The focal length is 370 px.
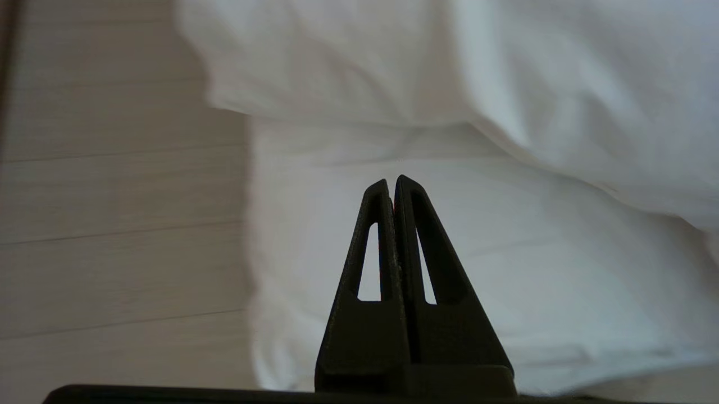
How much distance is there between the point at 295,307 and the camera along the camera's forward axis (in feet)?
0.855

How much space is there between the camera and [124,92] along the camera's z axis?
0.876 meters

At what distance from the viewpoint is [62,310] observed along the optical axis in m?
0.702

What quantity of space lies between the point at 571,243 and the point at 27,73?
1166 millimetres

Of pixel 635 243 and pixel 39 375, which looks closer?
pixel 635 243

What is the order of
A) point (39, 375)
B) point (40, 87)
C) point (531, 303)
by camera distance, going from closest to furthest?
1. point (531, 303)
2. point (39, 375)
3. point (40, 87)

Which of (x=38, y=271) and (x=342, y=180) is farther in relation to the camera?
(x=38, y=271)

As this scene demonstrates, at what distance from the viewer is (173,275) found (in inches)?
29.59

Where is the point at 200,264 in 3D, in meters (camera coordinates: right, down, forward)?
(-0.335, 0.122, 0.767)

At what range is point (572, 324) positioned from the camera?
10.75 inches

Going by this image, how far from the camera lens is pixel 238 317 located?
74.1 cm

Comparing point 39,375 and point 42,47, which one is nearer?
point 39,375

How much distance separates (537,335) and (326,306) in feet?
0.529

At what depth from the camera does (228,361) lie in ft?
2.359

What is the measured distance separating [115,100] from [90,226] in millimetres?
316

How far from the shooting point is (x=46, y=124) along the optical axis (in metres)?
0.828

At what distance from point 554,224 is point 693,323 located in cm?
14.5

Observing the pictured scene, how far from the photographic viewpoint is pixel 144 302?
2.378 ft

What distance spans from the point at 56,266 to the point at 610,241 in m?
0.924

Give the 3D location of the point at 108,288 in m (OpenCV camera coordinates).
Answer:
(-0.504, 0.165, 0.725)

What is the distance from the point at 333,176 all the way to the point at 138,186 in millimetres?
712

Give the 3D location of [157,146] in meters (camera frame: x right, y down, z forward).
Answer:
(-0.470, -0.139, 0.843)

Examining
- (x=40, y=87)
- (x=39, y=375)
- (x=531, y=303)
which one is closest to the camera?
(x=531, y=303)
